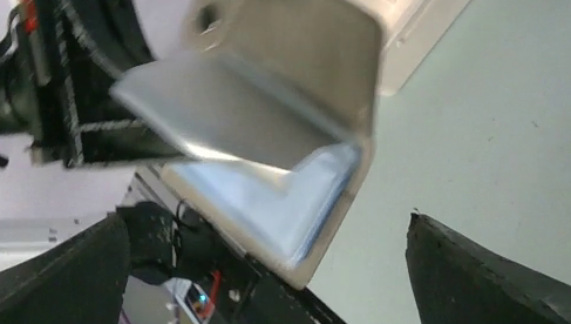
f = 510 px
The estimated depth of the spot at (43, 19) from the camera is 264 mm.
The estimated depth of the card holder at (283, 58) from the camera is 162 mm.
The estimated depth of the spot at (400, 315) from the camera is 463 mm.
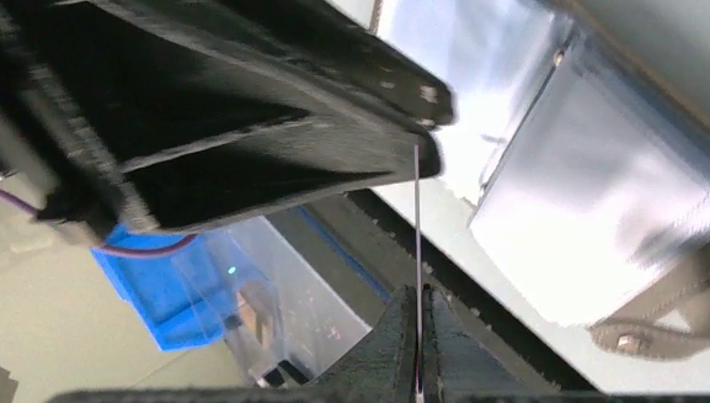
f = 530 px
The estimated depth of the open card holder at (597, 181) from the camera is 157 mm.
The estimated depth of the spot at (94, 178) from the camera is 145 mm.
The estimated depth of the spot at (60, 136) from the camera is 138 mm.
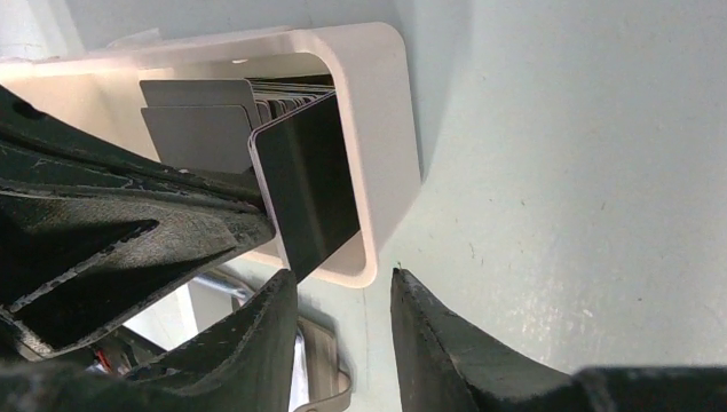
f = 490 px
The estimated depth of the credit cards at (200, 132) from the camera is 240 mm.
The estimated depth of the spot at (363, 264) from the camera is 191 mm.
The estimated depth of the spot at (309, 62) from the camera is 215 mm.
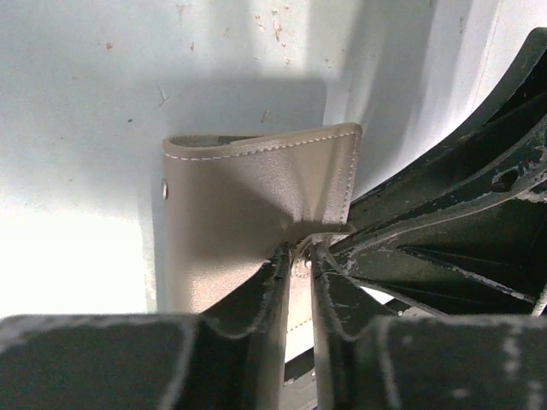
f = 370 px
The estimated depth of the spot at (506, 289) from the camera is 124 mm.
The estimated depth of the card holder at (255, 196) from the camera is 129 mm.
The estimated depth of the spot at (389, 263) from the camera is 145 mm.
